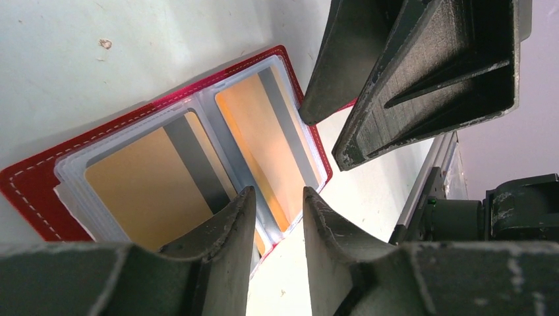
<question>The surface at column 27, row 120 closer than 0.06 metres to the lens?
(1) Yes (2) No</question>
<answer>2</answer>
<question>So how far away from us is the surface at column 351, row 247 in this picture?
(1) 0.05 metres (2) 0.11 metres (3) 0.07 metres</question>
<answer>3</answer>
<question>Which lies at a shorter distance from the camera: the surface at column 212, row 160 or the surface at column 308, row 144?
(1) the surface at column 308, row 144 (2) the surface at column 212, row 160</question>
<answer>2</answer>
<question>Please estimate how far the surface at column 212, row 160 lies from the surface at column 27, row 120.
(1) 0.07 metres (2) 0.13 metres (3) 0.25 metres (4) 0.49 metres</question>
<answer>1</answer>
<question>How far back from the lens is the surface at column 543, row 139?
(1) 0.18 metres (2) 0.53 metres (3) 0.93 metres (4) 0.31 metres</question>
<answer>2</answer>
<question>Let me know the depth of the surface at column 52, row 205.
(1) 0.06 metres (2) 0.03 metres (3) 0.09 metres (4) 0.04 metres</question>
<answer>3</answer>
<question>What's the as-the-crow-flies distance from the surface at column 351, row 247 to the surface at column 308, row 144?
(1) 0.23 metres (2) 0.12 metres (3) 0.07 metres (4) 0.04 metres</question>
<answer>2</answer>
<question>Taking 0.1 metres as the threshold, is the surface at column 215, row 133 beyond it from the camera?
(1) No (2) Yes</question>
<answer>2</answer>
